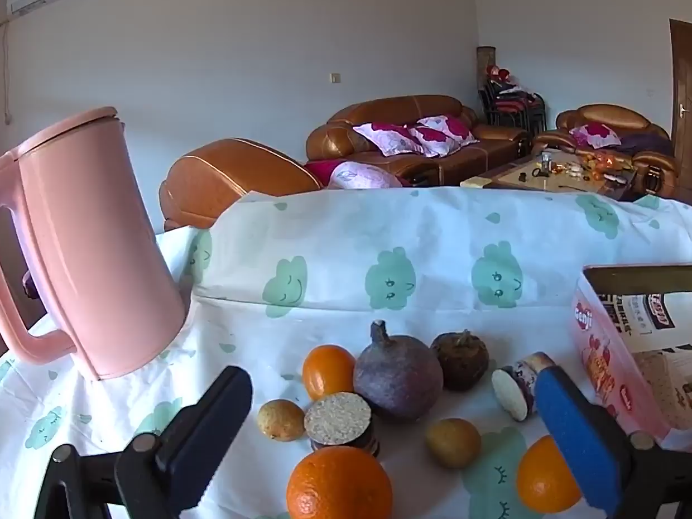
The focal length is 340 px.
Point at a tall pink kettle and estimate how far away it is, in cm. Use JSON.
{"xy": [118, 304], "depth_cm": 21.4}
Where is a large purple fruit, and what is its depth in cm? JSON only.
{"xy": [397, 372], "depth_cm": 16.6}
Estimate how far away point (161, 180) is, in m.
1.796
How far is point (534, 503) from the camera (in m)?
0.116
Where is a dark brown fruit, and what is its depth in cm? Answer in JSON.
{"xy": [462, 354], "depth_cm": 20.0}
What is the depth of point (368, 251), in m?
0.309
